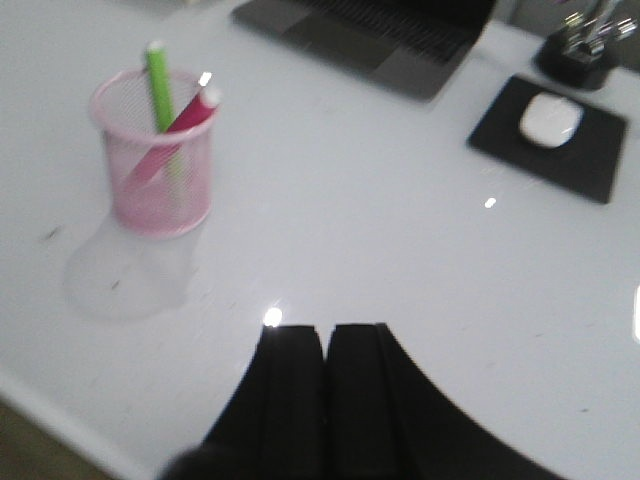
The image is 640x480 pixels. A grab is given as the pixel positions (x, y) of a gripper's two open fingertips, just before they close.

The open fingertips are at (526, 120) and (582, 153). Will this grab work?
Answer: No

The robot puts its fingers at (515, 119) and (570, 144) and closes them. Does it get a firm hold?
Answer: Yes

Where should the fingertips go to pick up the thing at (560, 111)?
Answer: [[513, 115], [576, 142]]

